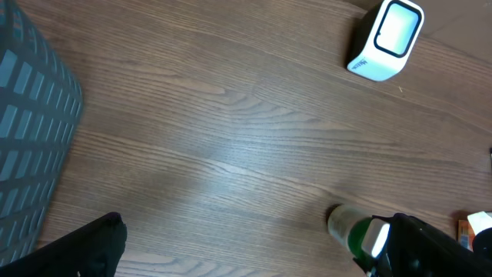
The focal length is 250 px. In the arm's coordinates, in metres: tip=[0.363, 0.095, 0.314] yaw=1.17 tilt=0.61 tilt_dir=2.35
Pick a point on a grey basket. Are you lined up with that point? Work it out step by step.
Grey basket: at (40, 85)
Going straight down, the gripper lands at: (195, 179)
Gap right in the picture ≈ -0.152 m
Gap up in the picture ≈ 0.094 m
Picture right, in the arm's axes = (cos(yaw), sin(yaw)) = (cos(1.17), sin(1.17)) = (0.390, 0.921)
Picture up, in the arm's axes = (-sin(yaw), cos(yaw)) = (-0.921, 0.390)
Move = gap right * picture right + gap up * picture up = -0.152 * (0.390, 0.921) + 0.094 * (-0.921, 0.390) = (-0.146, -0.103) m
New position = tip + move = (0.363, 0.095) + (-0.146, -0.103) = (0.217, -0.008) m
Distance to move = sqrt((-0.146)^2 + (-0.103)^2) = 0.179 m
Lined up (within 0.02 m)? 0.179 >= 0.02, so no
